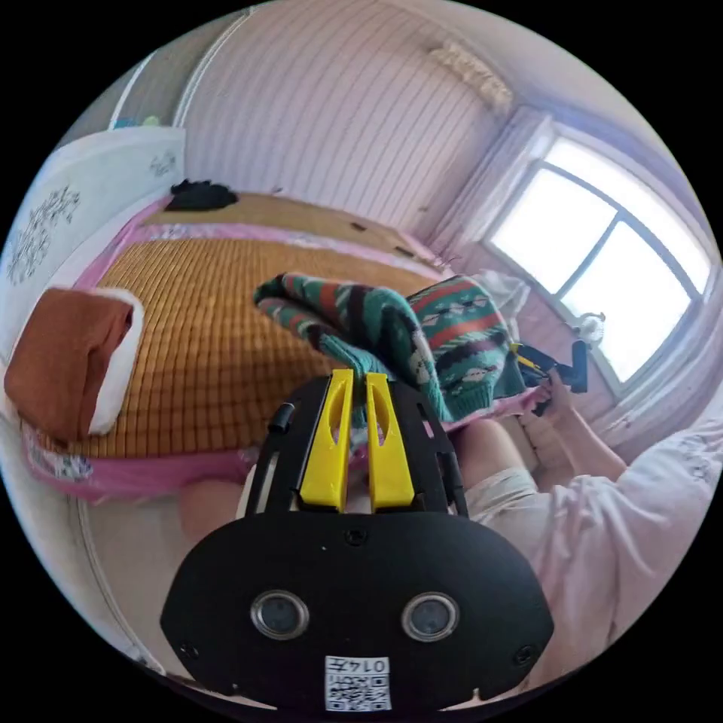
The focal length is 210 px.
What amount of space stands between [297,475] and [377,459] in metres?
0.029

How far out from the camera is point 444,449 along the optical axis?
2.96 inches

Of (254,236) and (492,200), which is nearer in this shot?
(254,236)

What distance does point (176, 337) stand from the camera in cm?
32.5

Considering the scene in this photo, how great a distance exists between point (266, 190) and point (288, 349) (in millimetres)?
1618

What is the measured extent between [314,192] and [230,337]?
5.417ft

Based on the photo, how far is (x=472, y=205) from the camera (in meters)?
1.471

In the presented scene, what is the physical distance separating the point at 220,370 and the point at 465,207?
2292 millimetres

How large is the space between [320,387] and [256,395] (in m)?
0.292

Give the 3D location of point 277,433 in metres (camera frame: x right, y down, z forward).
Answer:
(-0.035, 0.026, 0.079)

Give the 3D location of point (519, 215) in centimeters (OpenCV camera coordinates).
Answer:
(145.1, -144.1, 135.9)

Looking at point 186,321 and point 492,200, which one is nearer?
point 186,321

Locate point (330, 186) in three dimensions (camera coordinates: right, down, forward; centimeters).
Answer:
(-27.8, -146.7, 133.1)

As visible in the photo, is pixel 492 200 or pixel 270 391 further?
pixel 492 200

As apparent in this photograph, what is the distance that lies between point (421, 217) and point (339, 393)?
2.330 m

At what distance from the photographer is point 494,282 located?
76.5 centimetres

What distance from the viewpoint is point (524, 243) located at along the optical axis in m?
1.411

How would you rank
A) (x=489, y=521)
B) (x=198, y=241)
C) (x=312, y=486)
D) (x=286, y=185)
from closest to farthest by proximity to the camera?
1. (x=312, y=486)
2. (x=489, y=521)
3. (x=198, y=241)
4. (x=286, y=185)

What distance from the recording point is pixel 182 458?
23.0 cm

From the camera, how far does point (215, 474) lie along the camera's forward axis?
0.831ft

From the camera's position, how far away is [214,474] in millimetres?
253

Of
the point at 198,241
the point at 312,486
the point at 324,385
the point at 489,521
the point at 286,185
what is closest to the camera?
the point at 312,486

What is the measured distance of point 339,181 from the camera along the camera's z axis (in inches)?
51.83
